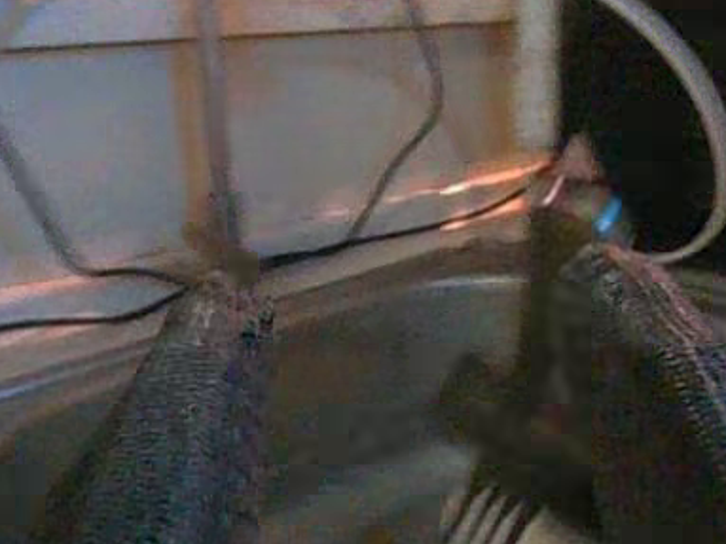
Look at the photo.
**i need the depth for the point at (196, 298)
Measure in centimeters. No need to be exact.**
9cm

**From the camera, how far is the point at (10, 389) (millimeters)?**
467mm

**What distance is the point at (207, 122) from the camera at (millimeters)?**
543mm

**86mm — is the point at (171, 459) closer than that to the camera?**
yep

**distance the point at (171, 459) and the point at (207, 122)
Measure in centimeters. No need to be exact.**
50cm

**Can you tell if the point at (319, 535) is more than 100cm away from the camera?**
nope

